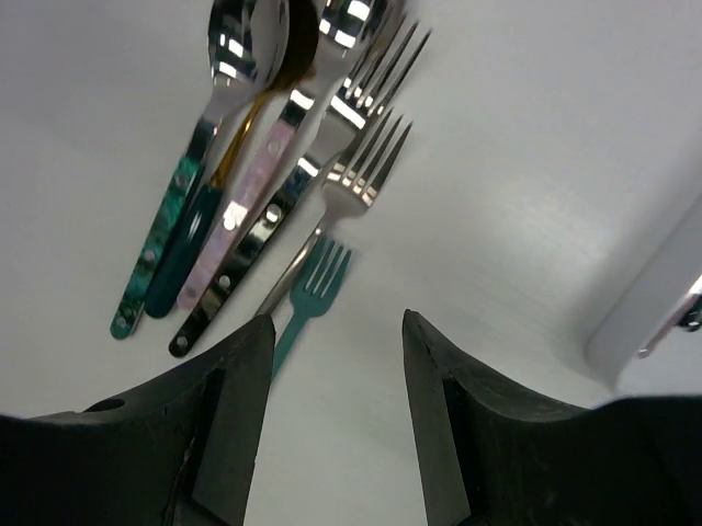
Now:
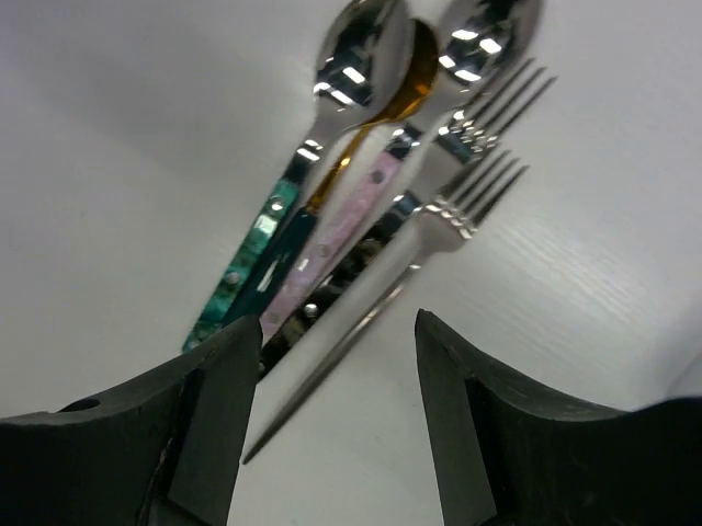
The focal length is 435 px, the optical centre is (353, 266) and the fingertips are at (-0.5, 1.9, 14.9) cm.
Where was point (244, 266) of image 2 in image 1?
[157, 244]
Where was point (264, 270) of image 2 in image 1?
[177, 246]
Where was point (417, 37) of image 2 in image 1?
[291, 7]
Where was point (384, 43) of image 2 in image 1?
[258, 16]
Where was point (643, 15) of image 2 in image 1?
out of view
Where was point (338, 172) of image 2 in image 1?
[237, 146]
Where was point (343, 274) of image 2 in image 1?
[251, 245]
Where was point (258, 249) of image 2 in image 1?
[168, 226]
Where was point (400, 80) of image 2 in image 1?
[284, 50]
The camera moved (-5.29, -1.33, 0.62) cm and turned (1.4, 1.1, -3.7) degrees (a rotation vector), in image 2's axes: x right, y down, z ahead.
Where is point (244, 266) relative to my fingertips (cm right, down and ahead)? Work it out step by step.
In image 1: (157, 244)
Lens distortion: small
Without the rotation = (157, 244) rotated by (-1.4, -1.1, 3.7) degrees = (149, 242)
Disparity in x = 149 - 244 = -95 px
Pixels from centre = 149 - 353 = -204 px
Depth = (focal length * move right - pixels from centre * move ahead) / disparity = (435 * (-5.29) - (-204) * 0.62) / (-95) = (-2301.15 - (-126.48)) / (-95) = -2174.67 / (-95) = 22.9 cm
Right of the camera = (x - centre x) * depth / focal length = (244 - 353) * 22.9 / 435 = -5.7 cm
Down from the camera = (y - centre y) * depth / focal length = (266 - 266) * 22.9 / 435 = 0.0 cm
From the fingertips = (right, down, depth) - fingertips = (-5.7, 0.0, 22.9) - (-0.5, 1.9, 14.9) = (-5.2, -1.9, 8.0) cm
Between the fingers? no
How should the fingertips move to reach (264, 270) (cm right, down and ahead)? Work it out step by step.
In image 1: (177, 246)
Lens distortion: small
Without the rotation = (177, 246) rotated by (-1.4, -1.1, 3.7) degrees = (169, 245)
Disparity in x = 169 - 264 = -95 px
Pixels from centre = 169 - 353 = -184 px
Depth = (focal length * move right - pixels from centre * move ahead) / disparity = (435 * (-5.29) - (-184) * 0.62) / (-95) = (-2301.15 - (-114.08)) / (-95) = -2187.07 / (-95) = 23.0 cm
Right of the camera = (x - centre x) * depth / focal length = (264 - 353) * 23.0 / 435 = -4.7 cm
Down from the camera = (y - centre y) * depth / focal length = (270 - 266) * 23.0 / 435 = 0.2 cm
From the fingertips = (right, down, depth) - fingertips = (-4.7, 0.2, 23.0) - (-0.5, 1.9, 14.9) = (-4.2, -1.7, 8.1) cm
Between the fingers? no
